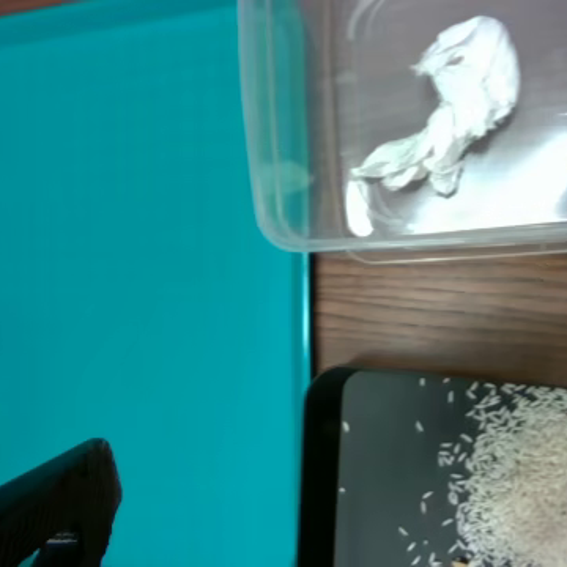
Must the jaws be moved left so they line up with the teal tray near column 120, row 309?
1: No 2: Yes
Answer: 2
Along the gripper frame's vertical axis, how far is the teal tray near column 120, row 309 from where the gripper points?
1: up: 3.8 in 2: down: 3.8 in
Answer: 2
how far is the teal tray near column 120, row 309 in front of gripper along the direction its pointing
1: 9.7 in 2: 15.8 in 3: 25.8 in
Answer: 1
